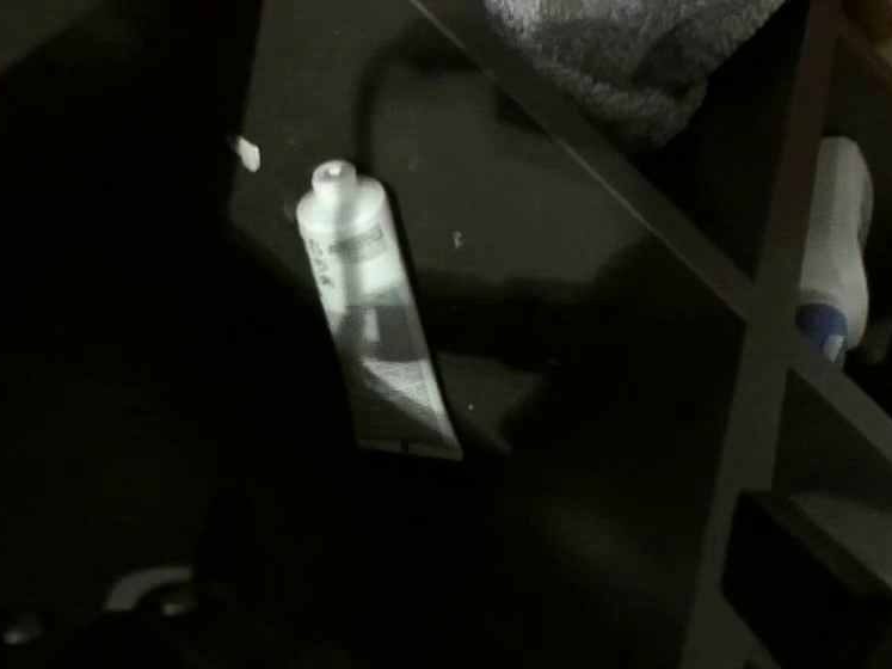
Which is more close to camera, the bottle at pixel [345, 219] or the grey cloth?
The bottle
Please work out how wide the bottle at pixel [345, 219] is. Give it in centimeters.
3.4 cm
